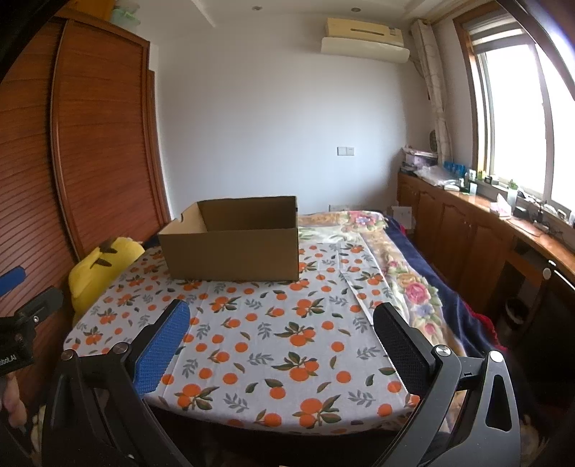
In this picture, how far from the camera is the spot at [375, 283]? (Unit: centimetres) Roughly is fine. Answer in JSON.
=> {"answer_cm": 43}
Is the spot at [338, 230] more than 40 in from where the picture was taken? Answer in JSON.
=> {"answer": true}
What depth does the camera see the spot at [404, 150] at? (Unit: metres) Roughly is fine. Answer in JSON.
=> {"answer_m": 1.90}
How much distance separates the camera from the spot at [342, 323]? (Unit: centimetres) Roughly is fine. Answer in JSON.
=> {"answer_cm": 35}
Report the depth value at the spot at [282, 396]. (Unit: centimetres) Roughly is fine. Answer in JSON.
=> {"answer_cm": 23}
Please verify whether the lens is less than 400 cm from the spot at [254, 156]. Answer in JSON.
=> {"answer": true}
